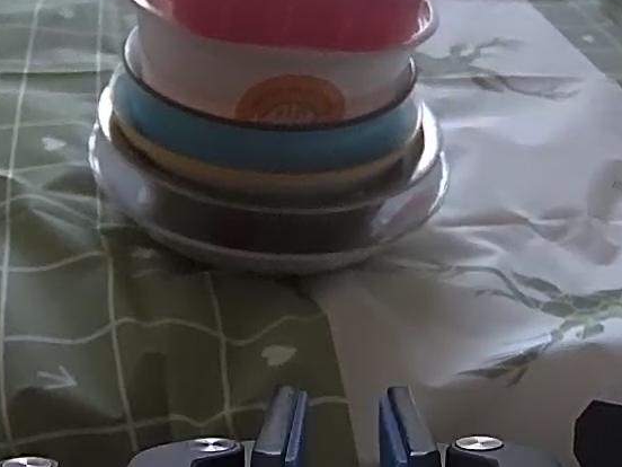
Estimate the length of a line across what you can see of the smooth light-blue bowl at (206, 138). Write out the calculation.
Real span ≈ 13.5 cm
Edge pixels: (115, 112), (410, 135)
Apparent span = √((410 - 115)² + (135 - 112)²) = 296 px
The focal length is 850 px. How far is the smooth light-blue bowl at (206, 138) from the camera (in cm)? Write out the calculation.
Depth = focal length · real span / apparent span = 850 · 13.5 / 296 = 38.8 cm
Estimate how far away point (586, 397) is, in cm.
34.0
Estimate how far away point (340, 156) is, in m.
0.366
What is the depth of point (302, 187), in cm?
36.6
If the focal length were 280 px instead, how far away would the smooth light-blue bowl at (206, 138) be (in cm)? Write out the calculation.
Depth = focal length · real span / apparent span = 280 · 13.5 / 296 = 12.8 cm
